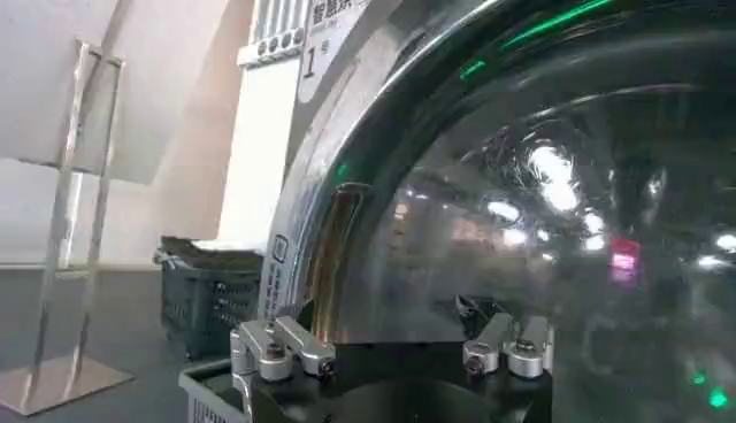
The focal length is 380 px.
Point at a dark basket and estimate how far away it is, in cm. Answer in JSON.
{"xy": [211, 294], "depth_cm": 154.8}
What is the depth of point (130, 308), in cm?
207.8
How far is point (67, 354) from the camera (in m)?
1.425
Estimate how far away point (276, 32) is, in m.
1.754
